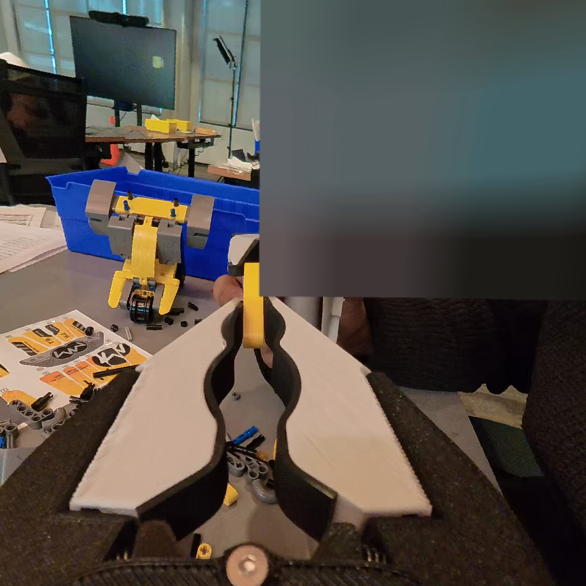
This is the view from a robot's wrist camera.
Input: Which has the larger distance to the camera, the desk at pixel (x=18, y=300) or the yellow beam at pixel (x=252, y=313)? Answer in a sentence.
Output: The desk is deeper.
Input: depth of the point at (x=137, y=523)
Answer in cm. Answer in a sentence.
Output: I'd say 5.5 cm.
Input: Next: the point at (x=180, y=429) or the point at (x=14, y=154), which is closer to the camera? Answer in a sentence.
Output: The point at (x=180, y=429) is nearer.
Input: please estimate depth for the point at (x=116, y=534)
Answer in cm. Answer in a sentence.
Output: I'd say 5.2 cm.
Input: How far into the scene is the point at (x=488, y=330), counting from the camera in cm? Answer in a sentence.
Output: It's roughly 35.3 cm from the lens.
